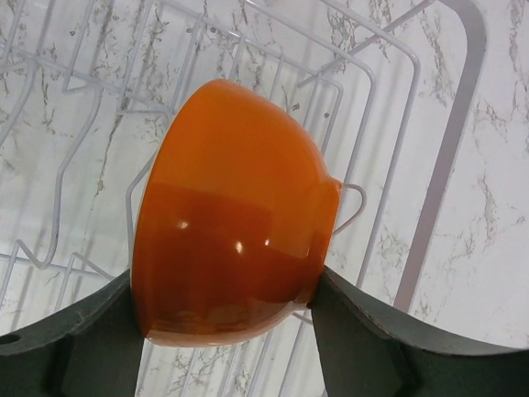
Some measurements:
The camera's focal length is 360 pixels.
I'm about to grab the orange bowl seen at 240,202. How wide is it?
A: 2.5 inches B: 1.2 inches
A
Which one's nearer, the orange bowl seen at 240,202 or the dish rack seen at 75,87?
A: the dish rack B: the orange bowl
B
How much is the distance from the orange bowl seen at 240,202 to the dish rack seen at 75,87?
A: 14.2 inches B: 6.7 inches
B
